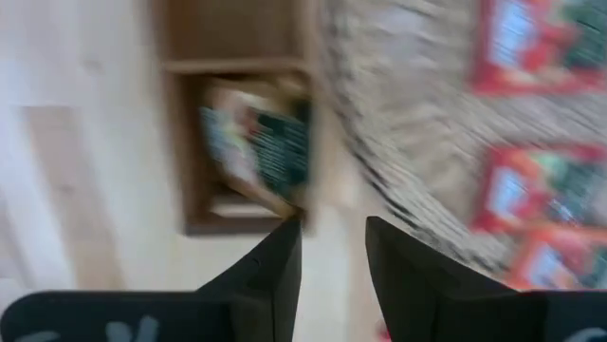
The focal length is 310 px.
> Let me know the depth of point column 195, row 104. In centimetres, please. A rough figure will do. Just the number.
16
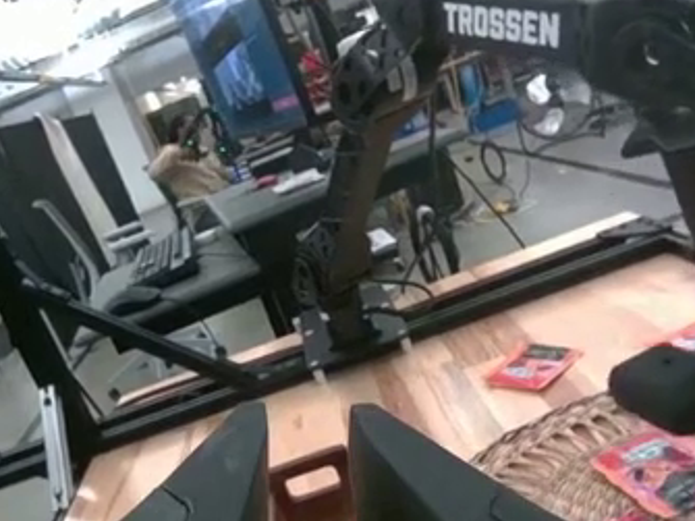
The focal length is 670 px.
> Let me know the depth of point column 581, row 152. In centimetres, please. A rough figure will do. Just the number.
461
